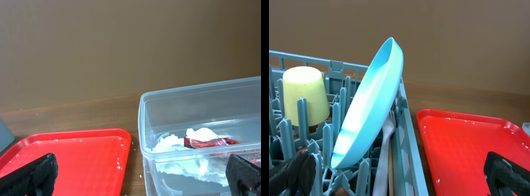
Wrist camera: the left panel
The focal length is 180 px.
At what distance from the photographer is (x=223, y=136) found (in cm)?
33.7

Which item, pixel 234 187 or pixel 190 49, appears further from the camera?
pixel 190 49

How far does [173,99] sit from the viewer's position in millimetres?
367

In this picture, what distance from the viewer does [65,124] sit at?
532mm

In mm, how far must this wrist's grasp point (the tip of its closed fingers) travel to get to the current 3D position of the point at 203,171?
202

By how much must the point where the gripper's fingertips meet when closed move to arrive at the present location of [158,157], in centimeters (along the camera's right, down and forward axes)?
(2.7, 3.5, 11.2)

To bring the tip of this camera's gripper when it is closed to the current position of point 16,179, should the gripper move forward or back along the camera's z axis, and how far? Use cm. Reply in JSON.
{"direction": "back", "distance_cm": 2.6}

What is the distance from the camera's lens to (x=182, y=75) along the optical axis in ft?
1.915

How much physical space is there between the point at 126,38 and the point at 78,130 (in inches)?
12.06

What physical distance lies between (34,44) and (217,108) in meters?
0.575

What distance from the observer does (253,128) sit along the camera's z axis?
1.156 feet

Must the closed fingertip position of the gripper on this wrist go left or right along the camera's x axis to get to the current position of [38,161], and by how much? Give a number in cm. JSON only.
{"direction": "left", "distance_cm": 4.8}

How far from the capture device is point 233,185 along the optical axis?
0.279 feet

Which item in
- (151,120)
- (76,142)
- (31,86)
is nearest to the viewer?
(151,120)

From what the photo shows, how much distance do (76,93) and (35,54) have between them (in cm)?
18.3

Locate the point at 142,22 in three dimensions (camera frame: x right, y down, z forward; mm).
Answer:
(35, -224, 521)

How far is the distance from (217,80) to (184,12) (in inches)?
9.79

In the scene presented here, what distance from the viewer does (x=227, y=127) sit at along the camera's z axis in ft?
1.214

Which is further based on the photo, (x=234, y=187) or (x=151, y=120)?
(x=151, y=120)

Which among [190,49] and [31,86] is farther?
[31,86]

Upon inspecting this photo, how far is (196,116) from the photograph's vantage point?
388 mm

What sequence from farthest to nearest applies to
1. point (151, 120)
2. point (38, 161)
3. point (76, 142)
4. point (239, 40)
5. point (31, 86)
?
1. point (31, 86)
2. point (239, 40)
3. point (76, 142)
4. point (151, 120)
5. point (38, 161)

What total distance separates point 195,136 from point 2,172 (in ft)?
1.349

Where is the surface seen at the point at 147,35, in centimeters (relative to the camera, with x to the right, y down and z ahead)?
(5.1, -19.2, 53.6)

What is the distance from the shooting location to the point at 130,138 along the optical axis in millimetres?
388

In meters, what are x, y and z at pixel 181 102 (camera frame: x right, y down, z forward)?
(0.109, 0.010, 0.371)

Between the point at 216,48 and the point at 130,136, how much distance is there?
1.270 ft
